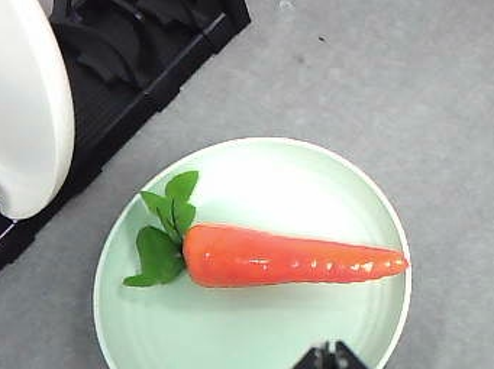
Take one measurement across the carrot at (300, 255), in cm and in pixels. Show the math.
Physical span: about 13.5 cm
Edges: (183, 255), (403, 255)
Apparent span = 403 - 183 = 220 px
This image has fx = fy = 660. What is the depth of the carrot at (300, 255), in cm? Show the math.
Distance = focal length * physical span / apparent span = 660 * 13.5 / 220 = 40.5 cm
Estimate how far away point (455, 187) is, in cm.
45.0
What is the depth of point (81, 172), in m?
0.47
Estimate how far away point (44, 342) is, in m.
0.44
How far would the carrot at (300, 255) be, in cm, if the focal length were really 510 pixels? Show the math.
Distance = focal length * physical span / apparent span = 510 * 13.5 / 220 = 31.3 cm
